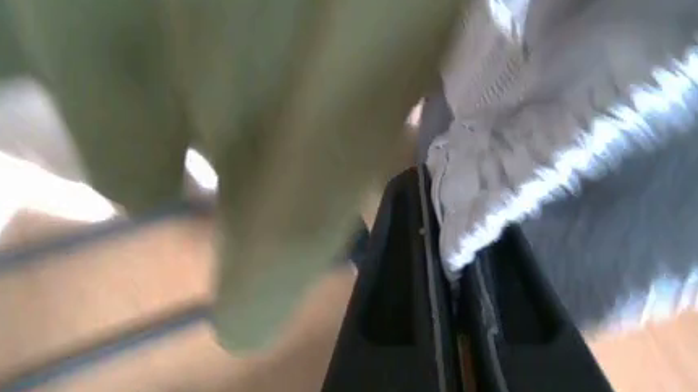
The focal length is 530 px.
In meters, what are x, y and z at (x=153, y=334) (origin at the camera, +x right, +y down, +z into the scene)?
(-0.253, 0.178, 0.705)

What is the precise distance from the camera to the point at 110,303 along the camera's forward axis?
27.99 inches

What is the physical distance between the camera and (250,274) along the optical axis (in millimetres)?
319

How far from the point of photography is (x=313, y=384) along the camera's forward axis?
725 mm

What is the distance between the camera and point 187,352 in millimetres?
705

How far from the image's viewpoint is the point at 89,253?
734 mm

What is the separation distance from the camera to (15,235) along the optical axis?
2.360 ft

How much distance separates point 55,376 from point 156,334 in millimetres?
116

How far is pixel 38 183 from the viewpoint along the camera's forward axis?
76.0 cm

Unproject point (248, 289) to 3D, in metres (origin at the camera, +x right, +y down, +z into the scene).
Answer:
(-0.062, 0.057, 0.334)

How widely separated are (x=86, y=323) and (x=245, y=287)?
457 millimetres

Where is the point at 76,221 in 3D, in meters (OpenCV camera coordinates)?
(-0.366, 0.034, 0.748)

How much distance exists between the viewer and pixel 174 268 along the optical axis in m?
0.752

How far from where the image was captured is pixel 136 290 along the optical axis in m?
0.726
